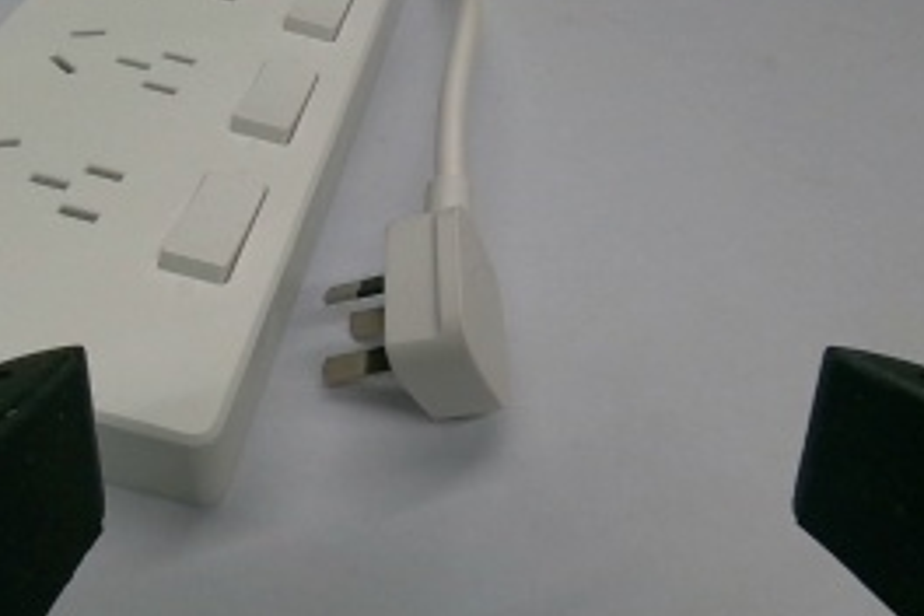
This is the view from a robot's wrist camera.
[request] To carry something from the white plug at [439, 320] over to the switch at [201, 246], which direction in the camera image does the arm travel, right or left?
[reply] Left
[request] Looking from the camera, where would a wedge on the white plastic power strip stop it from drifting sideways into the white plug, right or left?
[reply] Right
